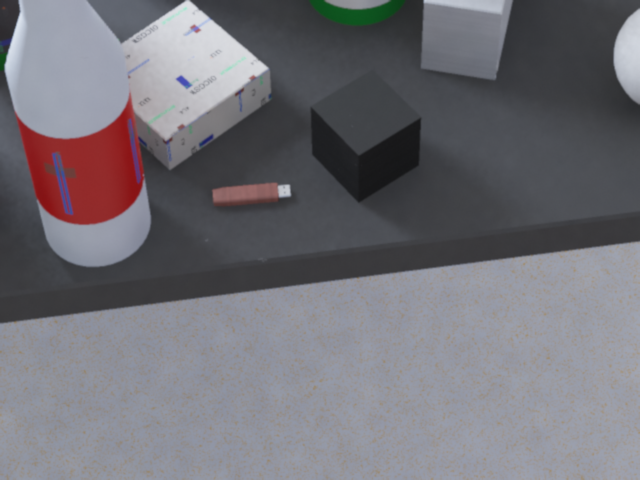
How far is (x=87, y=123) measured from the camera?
0.89 meters

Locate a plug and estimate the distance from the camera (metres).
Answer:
[250,194], 1.009 metres

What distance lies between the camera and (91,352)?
1.89 metres

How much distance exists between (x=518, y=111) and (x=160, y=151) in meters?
0.21

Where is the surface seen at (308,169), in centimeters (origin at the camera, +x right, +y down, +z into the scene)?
(-0.7, -4.1, 102.5)

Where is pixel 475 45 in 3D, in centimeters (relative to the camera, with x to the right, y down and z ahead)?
(9.1, -11.4, 104.0)

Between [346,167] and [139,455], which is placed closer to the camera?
[346,167]

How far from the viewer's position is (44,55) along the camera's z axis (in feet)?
2.82

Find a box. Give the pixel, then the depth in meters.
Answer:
[190, 83], 1.027 meters

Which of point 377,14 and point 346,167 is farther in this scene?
point 377,14

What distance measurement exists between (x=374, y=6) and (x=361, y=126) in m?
0.12

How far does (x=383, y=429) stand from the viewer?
183.3 centimetres

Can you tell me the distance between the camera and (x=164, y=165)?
102.9cm

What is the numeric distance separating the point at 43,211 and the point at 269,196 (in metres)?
0.13

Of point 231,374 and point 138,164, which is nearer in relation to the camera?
point 138,164

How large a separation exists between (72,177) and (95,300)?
10.0 cm

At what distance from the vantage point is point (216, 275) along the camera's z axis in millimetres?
993

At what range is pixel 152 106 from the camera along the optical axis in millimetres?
1017

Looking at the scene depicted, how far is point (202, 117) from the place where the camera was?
1.01 metres
